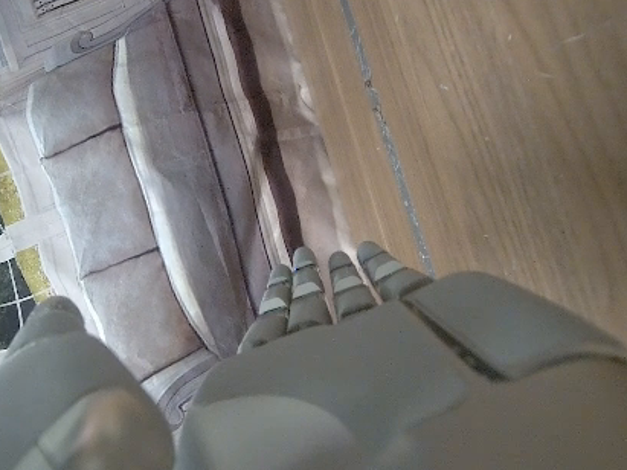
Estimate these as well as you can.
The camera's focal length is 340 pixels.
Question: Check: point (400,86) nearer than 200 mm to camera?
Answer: No

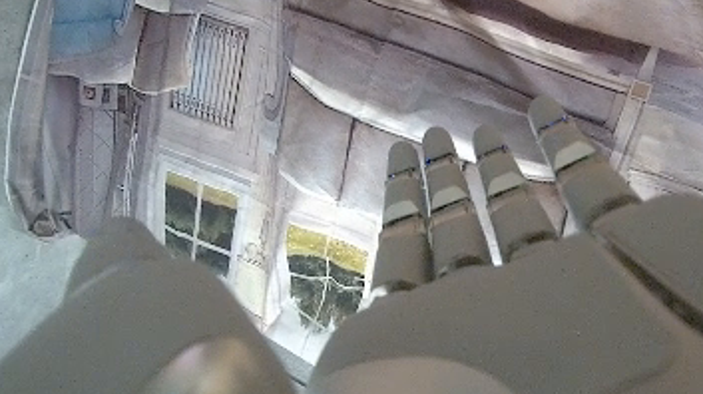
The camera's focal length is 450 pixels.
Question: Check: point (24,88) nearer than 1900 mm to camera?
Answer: Yes

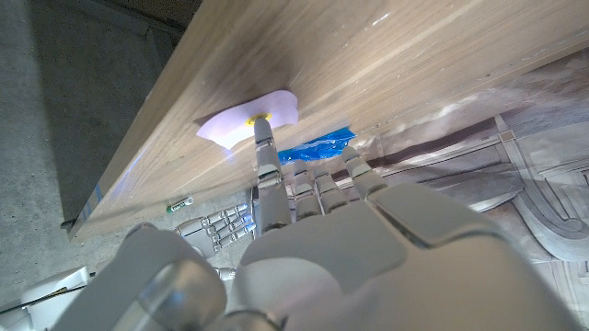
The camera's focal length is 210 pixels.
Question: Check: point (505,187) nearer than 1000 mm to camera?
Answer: Yes

